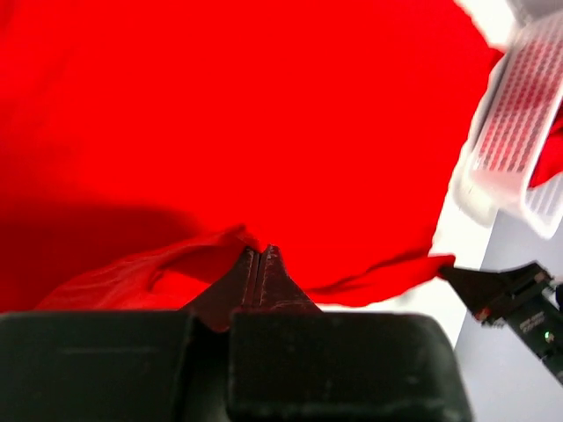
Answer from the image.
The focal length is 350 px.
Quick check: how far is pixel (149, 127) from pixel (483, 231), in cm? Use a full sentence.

The distance separating pixel (149, 127) and pixel (483, 231) is roughly 70.0 centimetres.

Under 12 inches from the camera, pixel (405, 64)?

No

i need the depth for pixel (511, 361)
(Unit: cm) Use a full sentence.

From the lens, pixel (511, 361) is about 74.7 centimetres away.

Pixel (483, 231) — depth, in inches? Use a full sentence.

From the viewpoint of this photo, pixel (483, 231) is 27.8 inches away.

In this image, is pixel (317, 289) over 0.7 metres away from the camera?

No

